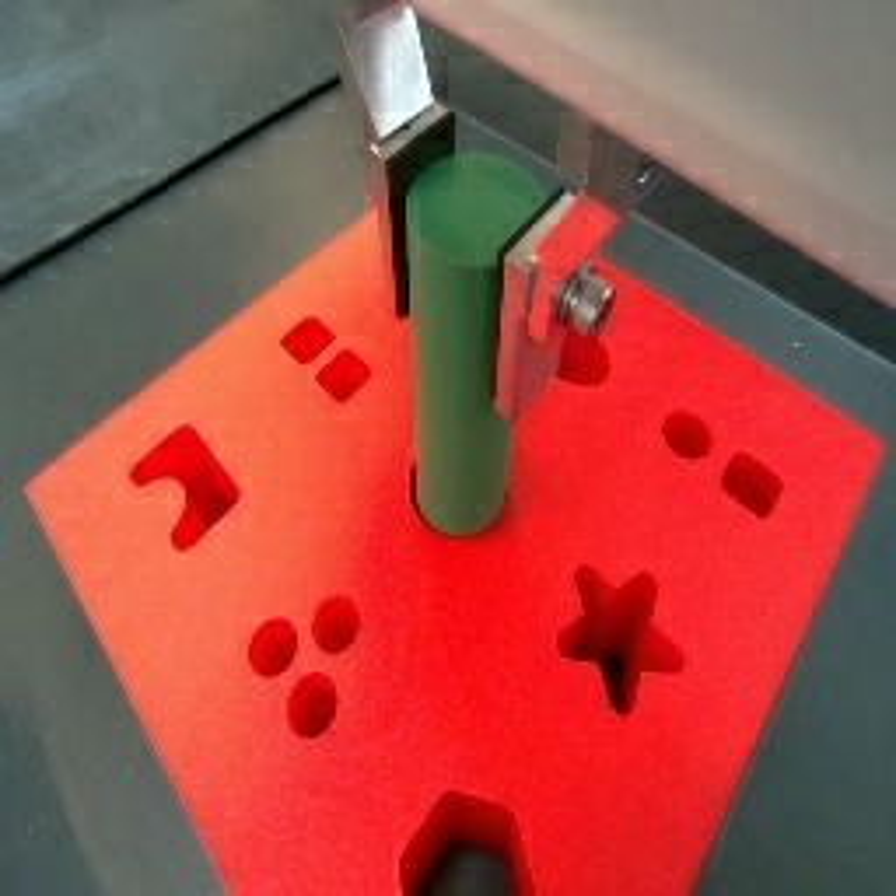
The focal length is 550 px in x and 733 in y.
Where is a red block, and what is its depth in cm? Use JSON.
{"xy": [334, 687], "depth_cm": 16.4}
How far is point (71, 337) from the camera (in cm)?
31.3
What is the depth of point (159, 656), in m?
0.169
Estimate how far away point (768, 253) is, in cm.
30.6
